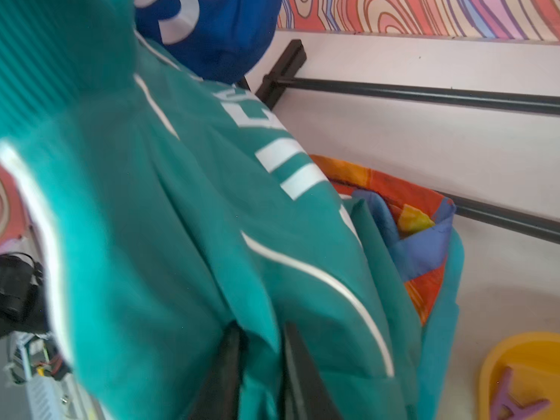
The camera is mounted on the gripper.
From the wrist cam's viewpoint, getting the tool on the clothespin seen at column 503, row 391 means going down.
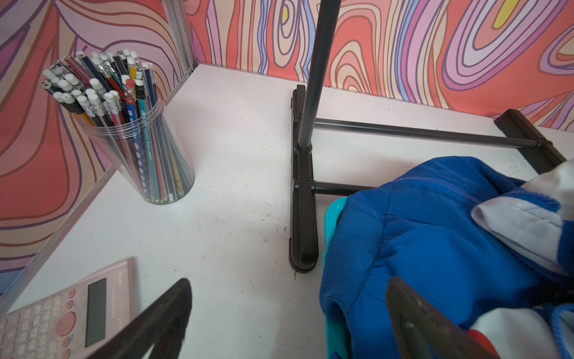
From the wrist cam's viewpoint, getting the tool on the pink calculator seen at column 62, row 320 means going down.
